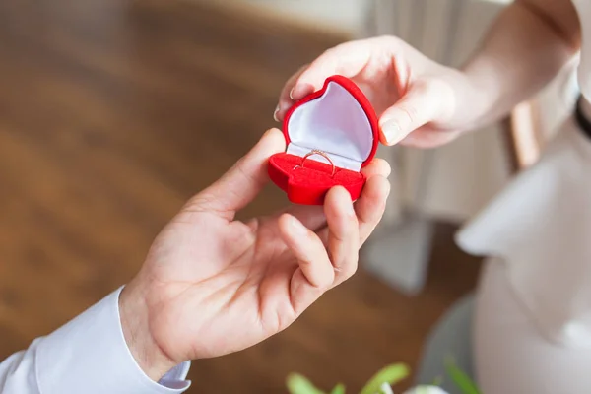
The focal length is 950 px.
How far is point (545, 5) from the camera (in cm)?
61.0
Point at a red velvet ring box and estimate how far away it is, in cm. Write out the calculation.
Position in the image: (330, 136)
Endpoints: (295, 202), (357, 86)
Size in the image = √((357 - 295)² + (202 - 86)²) = 132 px
True size ≈ 7.2 cm
Distance = focal length × true size / size in the image = 950 × 7.2 / 132 = 51.8 cm
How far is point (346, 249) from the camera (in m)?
0.463
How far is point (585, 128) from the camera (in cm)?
57.4
